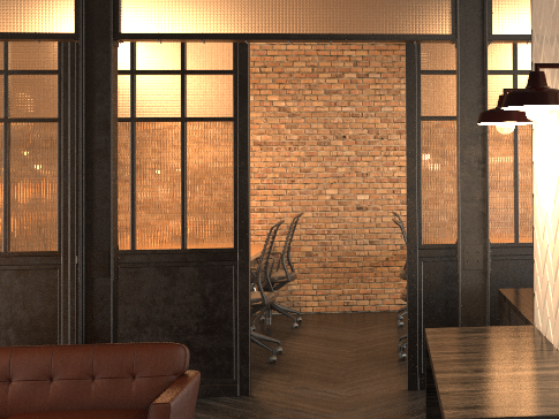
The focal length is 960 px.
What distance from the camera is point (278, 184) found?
33.0 ft

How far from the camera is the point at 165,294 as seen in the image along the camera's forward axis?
21.0 ft

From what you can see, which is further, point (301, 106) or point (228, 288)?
point (301, 106)

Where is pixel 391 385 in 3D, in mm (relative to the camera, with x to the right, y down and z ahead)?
(757, 1168, 6425)

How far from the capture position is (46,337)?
21.3ft

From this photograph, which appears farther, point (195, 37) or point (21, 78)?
point (21, 78)

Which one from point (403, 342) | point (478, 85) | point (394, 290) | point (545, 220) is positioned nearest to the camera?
point (545, 220)

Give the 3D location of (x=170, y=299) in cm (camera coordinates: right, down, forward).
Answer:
(-65, 57, 641)

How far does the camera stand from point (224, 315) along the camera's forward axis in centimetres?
637

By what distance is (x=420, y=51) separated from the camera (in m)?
6.16

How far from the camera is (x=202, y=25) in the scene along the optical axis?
5270mm

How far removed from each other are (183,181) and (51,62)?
1.11 meters

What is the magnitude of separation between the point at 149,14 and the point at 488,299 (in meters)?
2.36

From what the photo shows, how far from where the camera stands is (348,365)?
283 inches

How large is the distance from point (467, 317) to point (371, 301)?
4836 mm

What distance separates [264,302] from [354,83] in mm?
3362

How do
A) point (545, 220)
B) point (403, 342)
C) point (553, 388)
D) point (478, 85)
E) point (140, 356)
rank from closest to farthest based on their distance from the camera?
point (553, 388) → point (545, 220) → point (140, 356) → point (478, 85) → point (403, 342)

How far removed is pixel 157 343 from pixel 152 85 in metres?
2.23

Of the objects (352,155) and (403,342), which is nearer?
(403,342)

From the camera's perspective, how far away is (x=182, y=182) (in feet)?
20.9

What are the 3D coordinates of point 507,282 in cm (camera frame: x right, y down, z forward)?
(149, 49, 615)

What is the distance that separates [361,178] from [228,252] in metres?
3.82

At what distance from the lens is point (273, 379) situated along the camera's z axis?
269 inches
